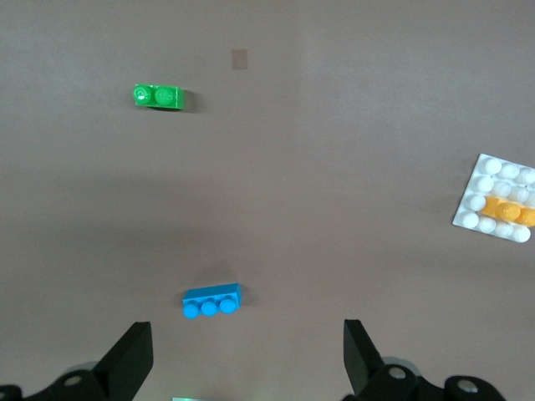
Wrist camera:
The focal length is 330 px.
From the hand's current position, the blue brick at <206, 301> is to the left.
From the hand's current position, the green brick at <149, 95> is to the left.
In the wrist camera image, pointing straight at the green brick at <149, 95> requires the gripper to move up.
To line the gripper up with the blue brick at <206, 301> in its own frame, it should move 3.9 inches left and 5.5 inches down.
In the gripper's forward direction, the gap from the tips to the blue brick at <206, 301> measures 15.0 inches.
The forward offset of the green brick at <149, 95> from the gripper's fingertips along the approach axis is 12.5 inches.
